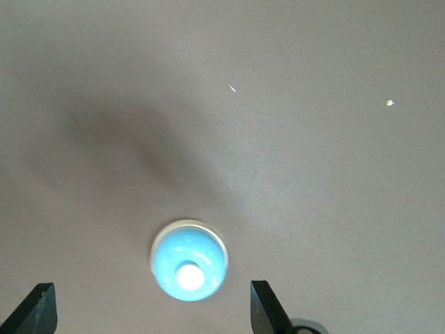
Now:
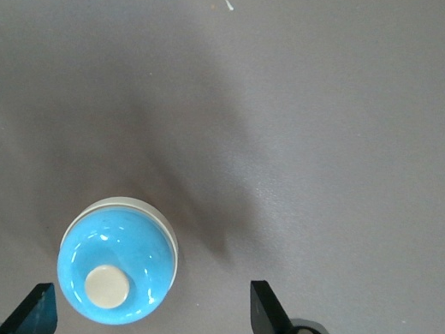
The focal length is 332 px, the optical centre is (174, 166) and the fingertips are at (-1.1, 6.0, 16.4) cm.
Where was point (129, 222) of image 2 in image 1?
[192, 235]
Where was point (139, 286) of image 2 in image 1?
[208, 274]
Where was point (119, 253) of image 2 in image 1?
[192, 256]
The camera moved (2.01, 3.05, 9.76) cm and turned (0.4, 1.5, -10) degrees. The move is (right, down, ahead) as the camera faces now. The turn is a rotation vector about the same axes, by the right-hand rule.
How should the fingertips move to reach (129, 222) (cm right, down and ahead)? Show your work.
Match in image 1: (192, 235)
Lens distortion: small
Without the rotation = (192, 235) rotated by (-0.4, -1.5, 10) degrees = (171, 239)
Parallax in x = 171 - 129 = 42 px
Pixels from centre = 171 - 174 = -3 px
Depth = (focal length · move right - pixels from centre · move ahead) / parallax = (332 · 2.01 - (-3) · 9.76) / 42 = (667.32 - (-29.28)) / 42 = 696.6 / 42 = 16.6 cm
Right of the camera = (x - centre x) · depth / focal length = (129 - 174) · 16.6 / 332 = -2.3 cm
Down from the camera = (y - centre y) · depth / focal length = (222 - 166) · 16.6 / 332 = 2.8 cm
From the fingertips = (right, down, depth) - fingertips = (-2.3, 2.8, 16.6) - (-1.1, 6.0, 16.4) = (-1.2, -3.2, 0.2) cm
Would the fingertips close on that exact spot? no
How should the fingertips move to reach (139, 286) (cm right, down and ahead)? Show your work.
Match in image 1: (208, 274)
Lens distortion: small
Without the rotation = (208, 274) rotated by (-0.4, -1.5, 10) degrees = (180, 280)
Parallax in x = 180 - 139 = 41 px
Pixels from centre = 180 - 174 = 6 px
Depth = (focal length · move right - pixels from centre · move ahead) / parallax = (332 · 2.01 - 6 · 9.76) / 41 = (667.32 - 58.56) / 41 = 608.76 / 41 = 14.8 cm
Right of the camera = (x - centre x) · depth / focal length = (139 - 174) · 14.8 / 332 = -1.6 cm
Down from the camera = (y - centre y) · depth / focal length = (286 - 166) · 14.8 / 332 = 5.3 cm
From the fingertips = (right, down, depth) - fingertips = (-1.6, 5.3, 14.8) - (-1.1, 6.0, 16.4) = (-0.5, -0.7, -1.6) cm
Would the fingertips close on that exact spot? yes
